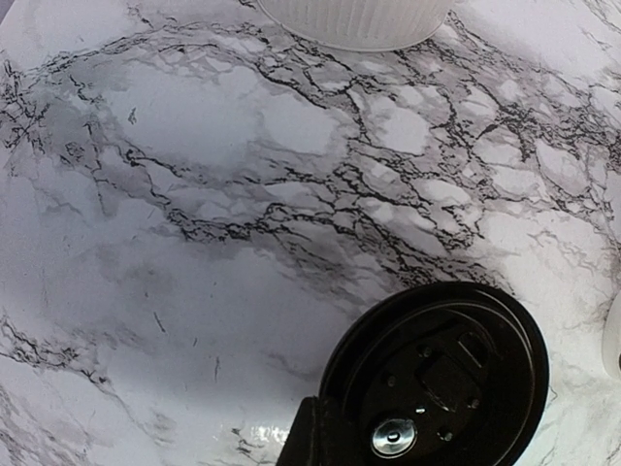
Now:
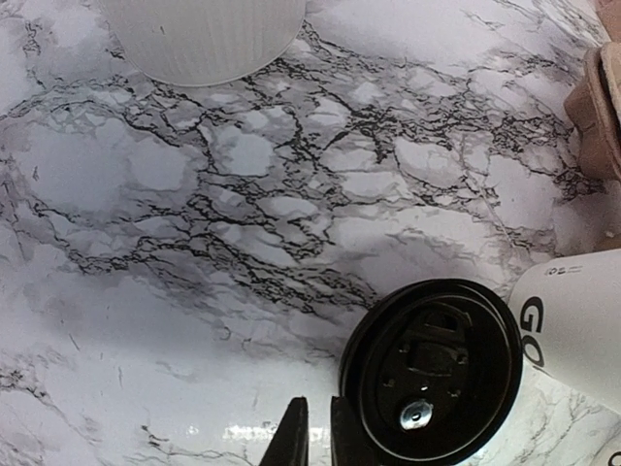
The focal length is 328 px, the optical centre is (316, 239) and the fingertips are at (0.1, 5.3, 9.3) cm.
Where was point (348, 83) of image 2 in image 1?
[495, 77]
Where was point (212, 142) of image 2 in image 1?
[365, 110]
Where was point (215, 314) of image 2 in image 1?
[354, 302]
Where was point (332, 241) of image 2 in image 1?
[481, 234]
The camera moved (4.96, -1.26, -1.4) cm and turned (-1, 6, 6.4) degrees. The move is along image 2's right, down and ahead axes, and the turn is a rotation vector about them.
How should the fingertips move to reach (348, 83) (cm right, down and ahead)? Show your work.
In image 1: (495, 77)
Lens distortion: too large to triangulate
Depth ≈ 15.6 cm
Right of the camera ≈ 1.7 cm
Down from the camera ≈ -8.1 cm
Offset = (right, down, depth) - fingertips = (1.7, -8.1, 15.6) - (0.1, 5.3, 9.3) = (1.6, -13.4, 6.3) cm
If I closed now, would that point be between the fingertips? no
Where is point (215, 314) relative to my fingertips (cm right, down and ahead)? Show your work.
In image 1: (354, 302)
Lens distortion: small
Corrected for the turn = (354, 302) rotated by (1, -6, -6.4) degrees = (326, 293)
Shift in x = 326 - 215 = 111 px
Pixels from centre = 326 - 316 = 10 px
Depth = (focal length · move right - pixels from centre · move ahead) / shift = (328 · 4.96 - 10 · (-1.4)) / 111 = (1626.88 - (-14)) / 111 = 1640.88 / 111 = 14.8 cm
Right of the camera ≈ -4.8 cm
Down from the camera ≈ 3.5 cm
Offset = (right, down, depth) - fingertips = (-4.8, 3.5, 14.8) - (0.1, 5.3, 9.3) = (-4.9, -1.8, 5.5) cm
If I closed now, would that point be between the fingertips? no
